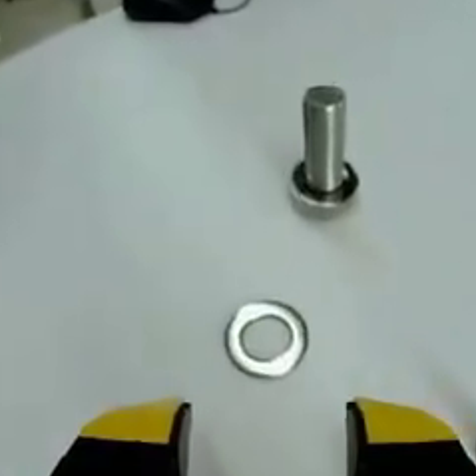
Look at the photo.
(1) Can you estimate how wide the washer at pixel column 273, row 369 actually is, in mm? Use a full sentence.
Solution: Side to side, the width of the washer at pixel column 273, row 369 is about 36mm.
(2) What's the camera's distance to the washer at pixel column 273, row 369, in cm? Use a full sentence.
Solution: Looking through the camera, the washer at pixel column 273, row 369 is about 17.0cm away.
